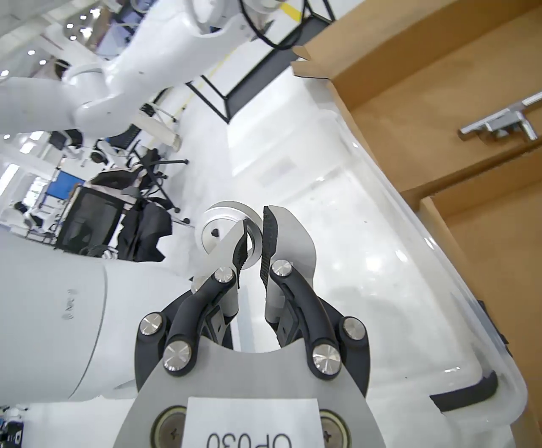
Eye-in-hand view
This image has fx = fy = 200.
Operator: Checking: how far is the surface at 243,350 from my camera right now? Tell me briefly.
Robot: About 12.1 inches from the camera.
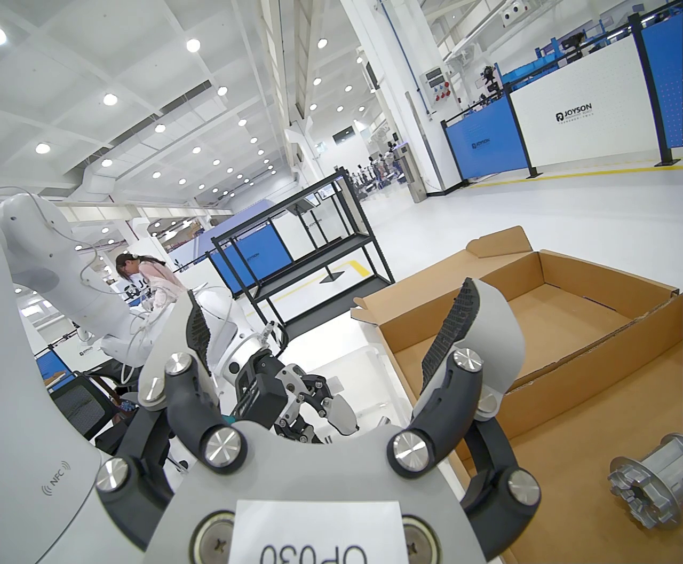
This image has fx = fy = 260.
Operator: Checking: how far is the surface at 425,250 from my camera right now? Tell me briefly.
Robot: About 108.2 inches from the camera.
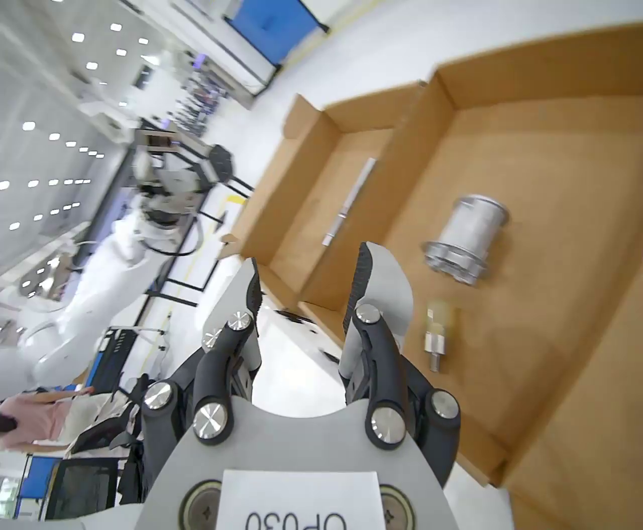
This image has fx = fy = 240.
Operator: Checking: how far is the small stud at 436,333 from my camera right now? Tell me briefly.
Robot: About 8.6 inches from the camera.
